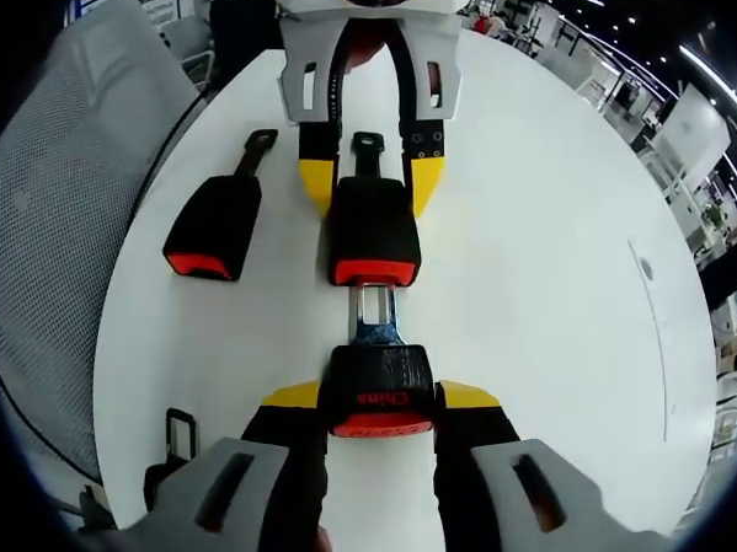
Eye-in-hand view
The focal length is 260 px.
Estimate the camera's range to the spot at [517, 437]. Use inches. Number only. 2.4
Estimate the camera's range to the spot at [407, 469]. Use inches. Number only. 4.5
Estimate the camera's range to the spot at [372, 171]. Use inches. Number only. 7.3
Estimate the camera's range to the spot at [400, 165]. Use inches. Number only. 8.4
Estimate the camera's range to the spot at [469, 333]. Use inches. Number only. 6.1
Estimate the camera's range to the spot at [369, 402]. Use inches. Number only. 4.2
